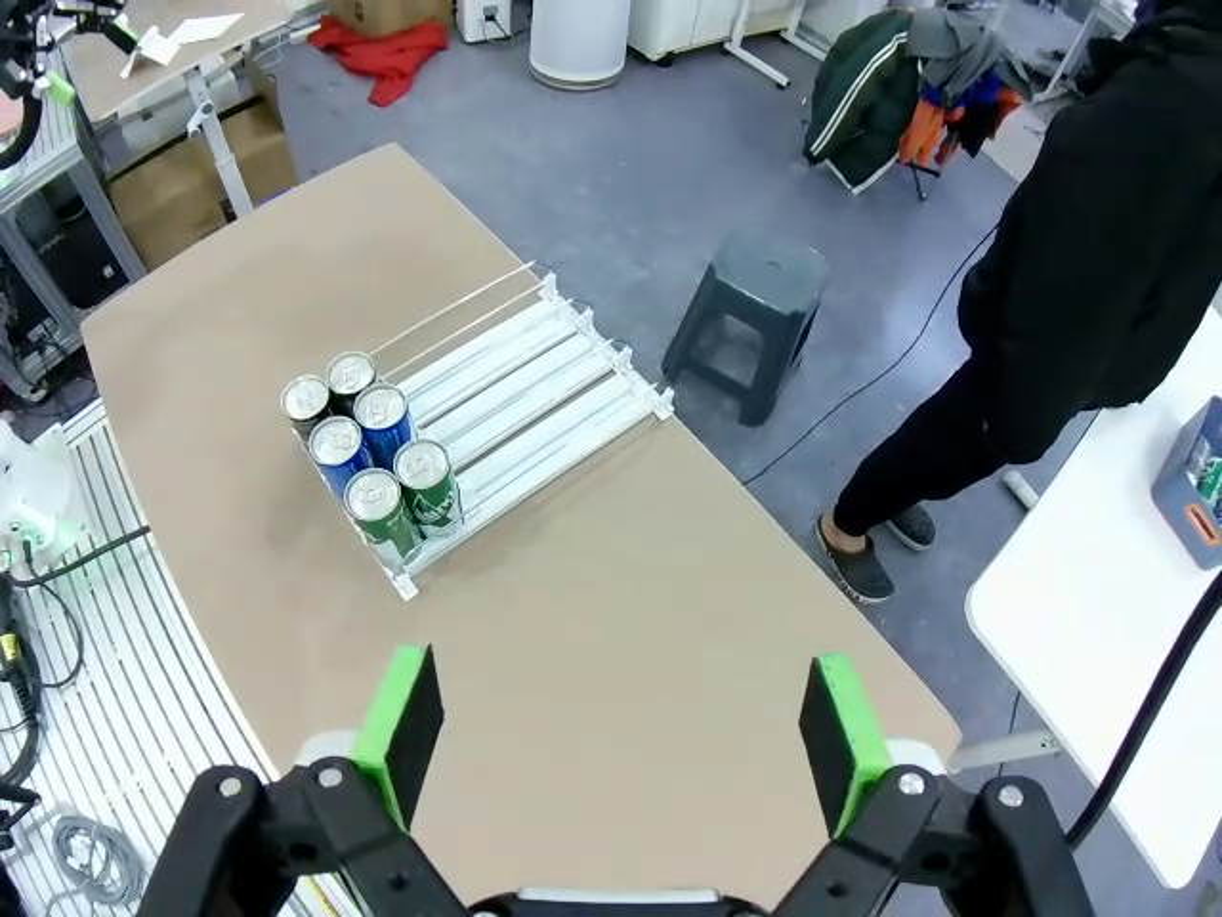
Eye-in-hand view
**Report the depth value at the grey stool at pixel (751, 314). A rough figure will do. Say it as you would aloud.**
One hundred fifty-seven centimetres.

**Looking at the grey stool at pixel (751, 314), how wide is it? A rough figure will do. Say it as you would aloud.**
Twenty-nine centimetres.

